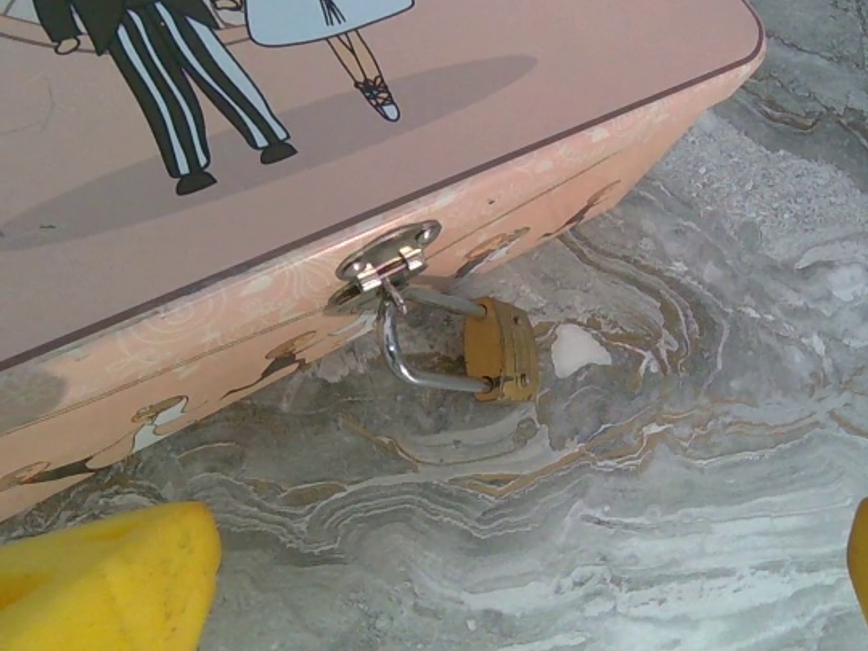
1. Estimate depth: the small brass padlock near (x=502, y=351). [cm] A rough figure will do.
18
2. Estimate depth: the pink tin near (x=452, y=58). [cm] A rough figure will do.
13
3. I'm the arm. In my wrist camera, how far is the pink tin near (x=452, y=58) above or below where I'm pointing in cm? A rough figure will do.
6 up
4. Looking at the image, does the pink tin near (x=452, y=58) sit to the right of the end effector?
no
